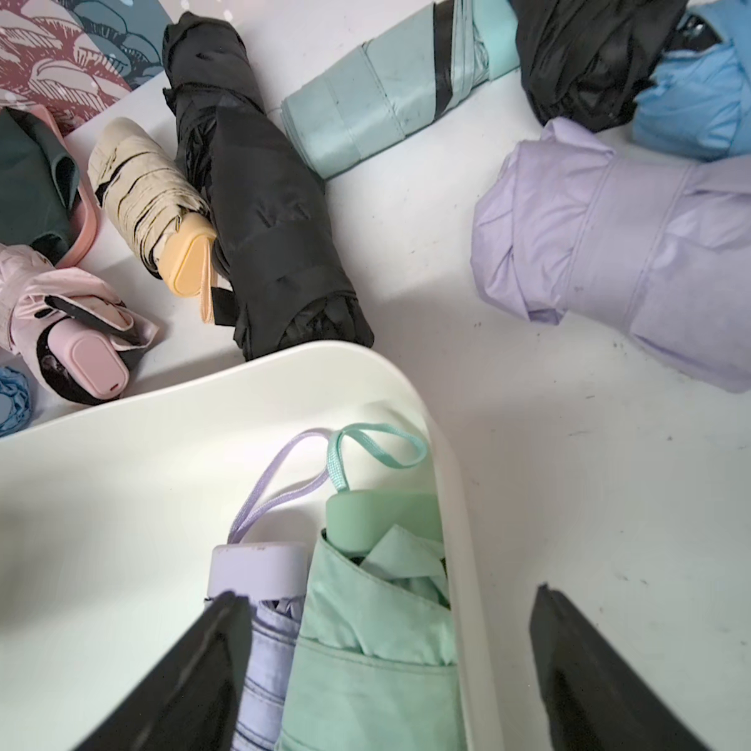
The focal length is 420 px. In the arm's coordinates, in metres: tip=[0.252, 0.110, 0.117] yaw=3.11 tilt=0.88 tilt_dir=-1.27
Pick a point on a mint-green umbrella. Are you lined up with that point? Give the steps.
Mint-green umbrella: at (368, 649)
Where the gripper would land if lowered vertically: (476, 576)
Error right in the picture: about -0.029 m
Error up in the picture: about -0.020 m
Picture right, in the arm's axes = (cos(yaw), sin(yaw)) = (cos(3.11), sin(3.11)) = (-1.000, 0.032)
Picture up, in the arm's axes = (-sin(yaw), cos(yaw)) = (-0.032, -1.000)
Move = error right * picture right + error up * picture up = -0.029 * (-1.000, 0.032) + (-0.020) * (-0.032, -1.000) = (0.030, 0.019) m
Goal = tip + move = (0.252, 0.110) + (0.030, 0.019) = (0.282, 0.129) m
Distance to move = sqrt(0.030^2 + 0.019^2) = 0.036 m
Lined up (within 0.02 m)? 0.036 >= 0.02, so no
